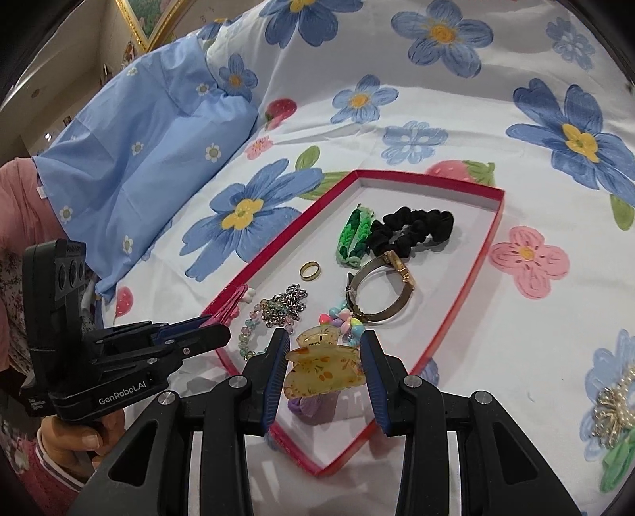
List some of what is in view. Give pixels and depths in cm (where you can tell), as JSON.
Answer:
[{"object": "pearl bow clip", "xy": [611, 409]}, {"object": "blue pillow", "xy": [151, 159], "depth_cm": 49.2}]

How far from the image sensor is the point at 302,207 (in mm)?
333

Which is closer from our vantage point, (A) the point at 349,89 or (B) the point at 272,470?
(B) the point at 272,470

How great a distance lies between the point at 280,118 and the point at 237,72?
0.740ft

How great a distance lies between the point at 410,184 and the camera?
27.5cm

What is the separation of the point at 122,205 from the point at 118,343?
513 millimetres

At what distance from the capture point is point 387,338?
0.177 meters

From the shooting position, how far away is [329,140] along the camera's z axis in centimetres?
41.8

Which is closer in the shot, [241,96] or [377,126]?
[377,126]

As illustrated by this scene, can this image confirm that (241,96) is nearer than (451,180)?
No

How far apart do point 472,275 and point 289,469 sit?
17.8 cm

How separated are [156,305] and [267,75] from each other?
588 mm

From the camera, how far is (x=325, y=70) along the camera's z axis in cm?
39.5

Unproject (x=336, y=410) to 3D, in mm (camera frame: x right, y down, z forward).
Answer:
(10, 98, 153)

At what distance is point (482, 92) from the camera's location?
266 mm

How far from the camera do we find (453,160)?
0.874 feet

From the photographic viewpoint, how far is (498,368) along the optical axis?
124mm

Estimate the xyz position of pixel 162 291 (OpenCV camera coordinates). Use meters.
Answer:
(-0.262, 0.032, 0.339)
